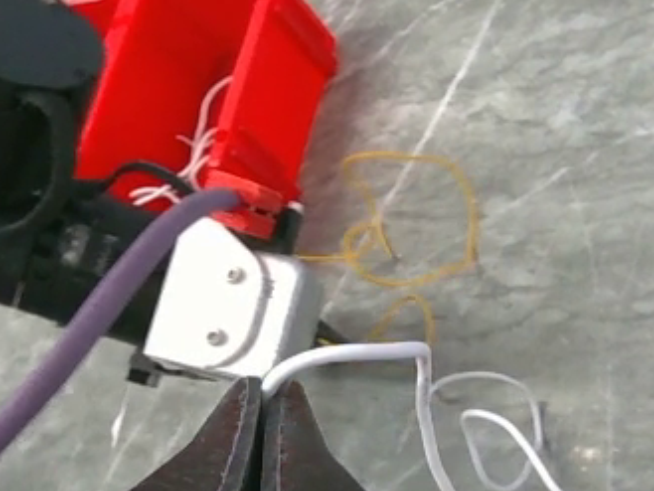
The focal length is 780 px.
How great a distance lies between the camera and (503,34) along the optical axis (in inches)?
17.35

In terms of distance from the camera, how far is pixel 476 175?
411 millimetres

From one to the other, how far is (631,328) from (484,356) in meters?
0.066

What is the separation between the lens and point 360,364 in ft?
1.308

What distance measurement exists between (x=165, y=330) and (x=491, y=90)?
25.7 centimetres

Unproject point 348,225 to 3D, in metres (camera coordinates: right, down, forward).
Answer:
(0.012, -0.011, 0.441)

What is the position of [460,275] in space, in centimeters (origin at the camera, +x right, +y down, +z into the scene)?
(6.6, 1.5, 39.2)

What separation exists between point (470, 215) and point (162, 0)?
9.75 inches

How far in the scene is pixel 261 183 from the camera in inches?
16.86

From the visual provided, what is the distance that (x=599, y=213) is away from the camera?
14.52 inches

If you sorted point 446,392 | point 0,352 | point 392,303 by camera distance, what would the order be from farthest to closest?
point 0,352 → point 392,303 → point 446,392

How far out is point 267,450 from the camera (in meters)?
0.106

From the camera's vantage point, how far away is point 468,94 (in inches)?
17.15

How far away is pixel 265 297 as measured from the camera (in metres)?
0.237

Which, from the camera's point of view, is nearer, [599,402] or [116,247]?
[116,247]

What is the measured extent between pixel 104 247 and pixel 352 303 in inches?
6.23

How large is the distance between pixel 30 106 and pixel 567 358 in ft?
0.799

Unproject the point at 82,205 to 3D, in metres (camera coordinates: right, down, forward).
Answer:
(-0.095, -0.015, 0.301)

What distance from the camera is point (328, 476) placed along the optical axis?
94mm

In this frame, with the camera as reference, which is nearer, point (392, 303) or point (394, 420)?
point (394, 420)

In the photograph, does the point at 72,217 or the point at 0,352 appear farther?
the point at 0,352

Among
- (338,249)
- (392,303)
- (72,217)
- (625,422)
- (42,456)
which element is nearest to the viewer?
(72,217)

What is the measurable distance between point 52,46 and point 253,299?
0.105 metres
